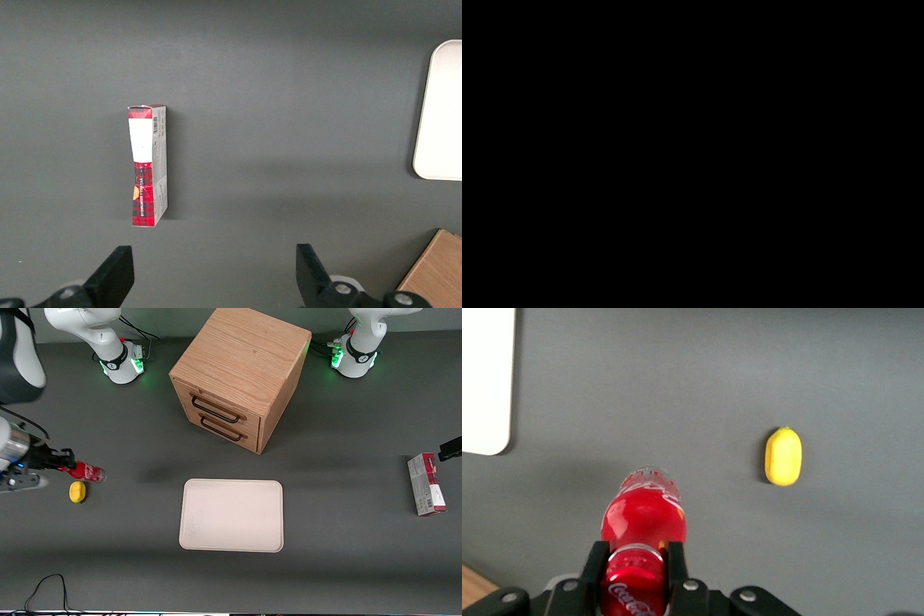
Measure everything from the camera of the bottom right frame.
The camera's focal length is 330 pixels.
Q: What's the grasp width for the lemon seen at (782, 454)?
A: Looks like 5.2 cm.
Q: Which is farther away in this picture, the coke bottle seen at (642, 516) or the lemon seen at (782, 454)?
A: I think the lemon.
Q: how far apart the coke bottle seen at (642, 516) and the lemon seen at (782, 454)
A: That's roughly 34.8 cm.
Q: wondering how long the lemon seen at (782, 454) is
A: It measures roughly 8.6 cm.
